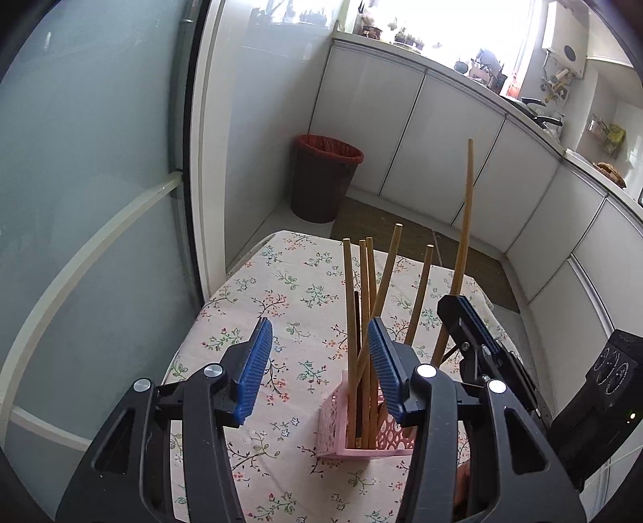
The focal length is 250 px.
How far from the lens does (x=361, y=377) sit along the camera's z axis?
0.178 m

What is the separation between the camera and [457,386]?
0.069 m

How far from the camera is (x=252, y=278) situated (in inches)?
14.78

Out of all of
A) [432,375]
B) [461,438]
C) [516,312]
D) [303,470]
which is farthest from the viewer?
[516,312]

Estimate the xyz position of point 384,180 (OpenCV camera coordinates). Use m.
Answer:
(0.287, -0.381, 1.075)

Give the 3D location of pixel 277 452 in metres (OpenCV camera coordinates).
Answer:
(-0.048, 0.203, 0.207)

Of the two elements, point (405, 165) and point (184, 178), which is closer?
point (184, 178)

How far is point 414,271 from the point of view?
466mm

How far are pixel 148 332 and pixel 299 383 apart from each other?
192mm

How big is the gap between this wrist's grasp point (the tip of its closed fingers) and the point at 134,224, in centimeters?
18.1

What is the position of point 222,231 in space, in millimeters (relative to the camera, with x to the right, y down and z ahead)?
(-146, -48, 343)

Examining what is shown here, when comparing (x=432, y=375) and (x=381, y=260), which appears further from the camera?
(x=381, y=260)

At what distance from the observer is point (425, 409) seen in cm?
6.1

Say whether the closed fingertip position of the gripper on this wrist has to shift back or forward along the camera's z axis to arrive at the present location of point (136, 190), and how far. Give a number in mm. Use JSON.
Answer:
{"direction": "forward", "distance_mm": 30}

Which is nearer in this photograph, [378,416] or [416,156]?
[378,416]

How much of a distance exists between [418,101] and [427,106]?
1.81 inches

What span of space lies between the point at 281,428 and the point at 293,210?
2.856 feet

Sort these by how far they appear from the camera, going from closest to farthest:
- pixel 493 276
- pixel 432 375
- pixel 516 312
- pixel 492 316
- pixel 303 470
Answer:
pixel 432 375, pixel 303 470, pixel 492 316, pixel 516 312, pixel 493 276

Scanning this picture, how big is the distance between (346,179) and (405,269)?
0.533 meters

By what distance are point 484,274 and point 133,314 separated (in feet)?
4.300

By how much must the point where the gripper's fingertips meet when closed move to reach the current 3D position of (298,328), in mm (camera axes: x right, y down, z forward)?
(-32, 54, 205)

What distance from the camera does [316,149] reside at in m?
0.771

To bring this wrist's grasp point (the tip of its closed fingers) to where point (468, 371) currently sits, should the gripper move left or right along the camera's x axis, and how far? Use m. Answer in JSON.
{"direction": "right", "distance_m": 0.077}

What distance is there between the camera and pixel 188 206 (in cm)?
23.3

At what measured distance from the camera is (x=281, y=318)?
1.121 feet

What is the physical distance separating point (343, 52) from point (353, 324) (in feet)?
3.490

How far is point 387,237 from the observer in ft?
3.383
